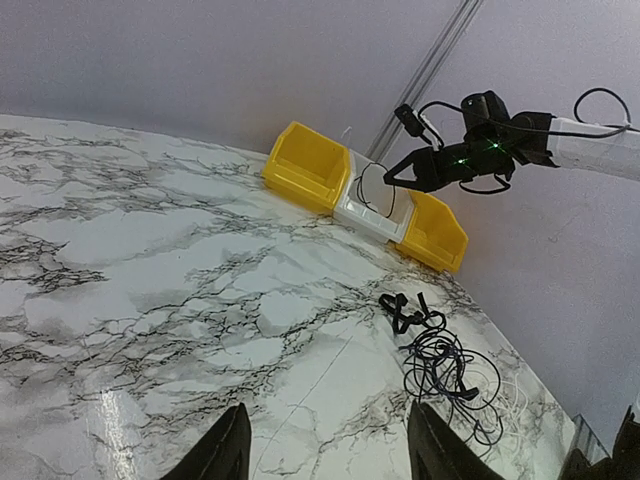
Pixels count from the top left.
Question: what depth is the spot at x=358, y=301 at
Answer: 395 millimetres from the camera.

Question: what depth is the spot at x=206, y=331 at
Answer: 259 millimetres from the camera.

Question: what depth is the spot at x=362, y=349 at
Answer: 333 millimetres from the camera.

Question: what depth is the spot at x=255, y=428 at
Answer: 212 millimetres from the camera.

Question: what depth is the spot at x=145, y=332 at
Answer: 226 millimetres from the camera.

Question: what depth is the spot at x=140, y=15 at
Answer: 360 millimetres from the camera.

